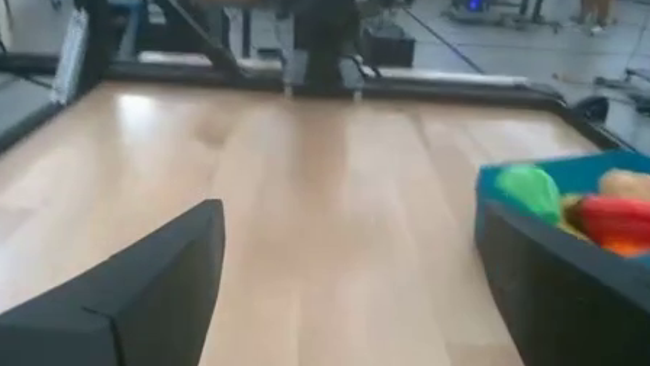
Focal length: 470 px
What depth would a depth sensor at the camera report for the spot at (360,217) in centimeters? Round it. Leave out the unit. 44
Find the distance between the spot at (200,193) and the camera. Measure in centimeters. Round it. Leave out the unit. 45
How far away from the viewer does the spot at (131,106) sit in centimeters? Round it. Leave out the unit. 64
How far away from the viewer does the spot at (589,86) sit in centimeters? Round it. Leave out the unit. 351
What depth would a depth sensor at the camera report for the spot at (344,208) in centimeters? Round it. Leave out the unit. 46
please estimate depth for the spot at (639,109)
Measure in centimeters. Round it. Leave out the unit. 335
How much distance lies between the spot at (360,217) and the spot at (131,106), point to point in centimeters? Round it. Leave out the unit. 39
